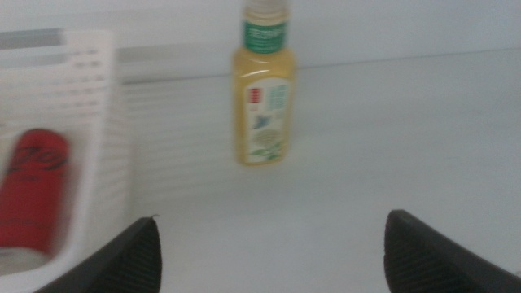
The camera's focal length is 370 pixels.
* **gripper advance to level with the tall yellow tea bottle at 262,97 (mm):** 254
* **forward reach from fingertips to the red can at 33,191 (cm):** 18
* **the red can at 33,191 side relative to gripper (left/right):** left
